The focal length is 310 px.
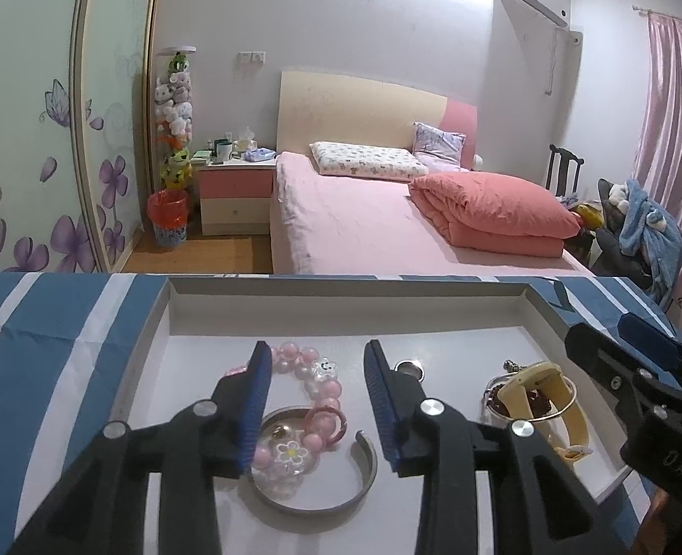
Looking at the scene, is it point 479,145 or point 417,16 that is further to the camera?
point 479,145

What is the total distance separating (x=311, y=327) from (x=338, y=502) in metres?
0.128

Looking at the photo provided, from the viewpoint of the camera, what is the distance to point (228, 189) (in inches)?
65.61

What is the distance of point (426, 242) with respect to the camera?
1129 mm

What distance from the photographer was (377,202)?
54.06 inches

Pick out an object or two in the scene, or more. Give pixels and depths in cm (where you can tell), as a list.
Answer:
- pink bead bracelet (315, 387)
- small pink ring (326, 422)
- nightstand (234, 197): 170.1 cm
- silver open bangle (340, 496)
- flower charm (292, 453): 13.5 cm
- white tray (219, 314): 21.2 cm

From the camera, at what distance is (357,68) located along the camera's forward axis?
1.723 m

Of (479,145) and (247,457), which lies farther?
(479,145)

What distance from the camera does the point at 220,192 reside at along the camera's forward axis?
5.462 feet

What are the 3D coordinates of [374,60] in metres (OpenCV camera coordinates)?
(0.255, -1.451, 1.709)

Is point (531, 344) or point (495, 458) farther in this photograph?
point (531, 344)

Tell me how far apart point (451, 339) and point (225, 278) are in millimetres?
183

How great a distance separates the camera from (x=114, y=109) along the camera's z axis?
110.0 centimetres

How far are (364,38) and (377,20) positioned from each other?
0.172m

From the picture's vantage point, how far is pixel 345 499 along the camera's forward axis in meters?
0.126

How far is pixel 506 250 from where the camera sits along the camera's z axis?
114.0 cm

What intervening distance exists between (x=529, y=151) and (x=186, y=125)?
110.51 inches

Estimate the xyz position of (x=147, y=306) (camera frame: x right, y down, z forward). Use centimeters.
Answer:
(-15.8, 2.4, 21.8)
